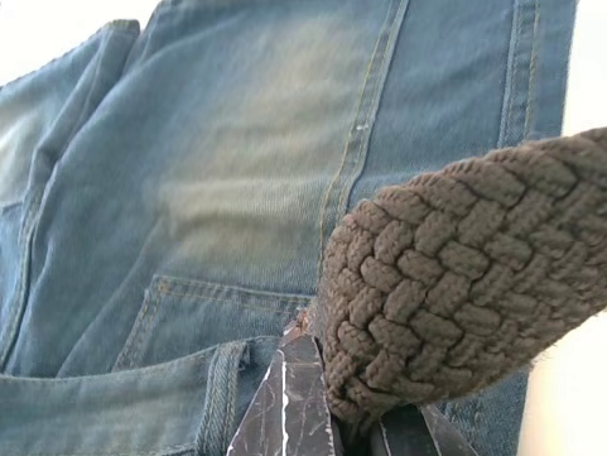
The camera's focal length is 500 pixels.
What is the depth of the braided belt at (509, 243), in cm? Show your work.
Real size ≈ 2.8 cm
Endpoints: (482, 155), (542, 350)
Size in the image = √((542 − 482)² + (350 − 155)²) = 204 px
Depth = focal length × real size ÷ size in the image = 500 × 2.8 ÷ 204 = 6.9 cm
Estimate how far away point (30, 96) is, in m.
0.393
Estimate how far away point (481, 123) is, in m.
0.210
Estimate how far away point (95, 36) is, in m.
0.392
